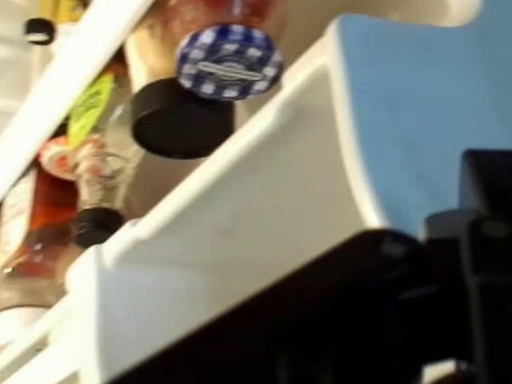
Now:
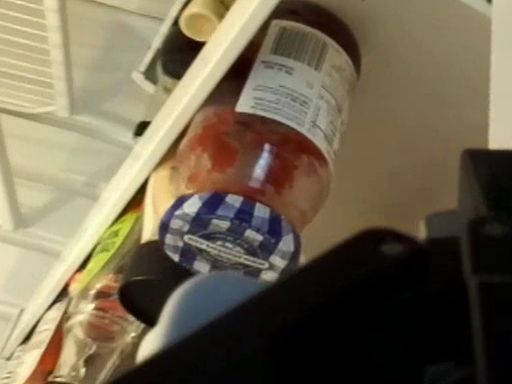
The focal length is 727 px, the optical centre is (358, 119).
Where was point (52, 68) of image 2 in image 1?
out of view
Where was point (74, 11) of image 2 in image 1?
out of view
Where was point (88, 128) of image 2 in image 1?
out of view
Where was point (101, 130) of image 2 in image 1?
out of view
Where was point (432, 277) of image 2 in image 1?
on the gripper
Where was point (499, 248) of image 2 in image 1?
on the gripper
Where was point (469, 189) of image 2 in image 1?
on the gripper
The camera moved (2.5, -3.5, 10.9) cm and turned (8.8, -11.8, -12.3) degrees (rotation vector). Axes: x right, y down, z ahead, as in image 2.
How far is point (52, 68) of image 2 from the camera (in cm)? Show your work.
Match in image 1: out of view, so can't triangulate
Depth ≈ 76.3 cm
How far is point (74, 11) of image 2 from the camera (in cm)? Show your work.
Match in image 1: out of view, so can't triangulate
Depth ≈ 86.3 cm
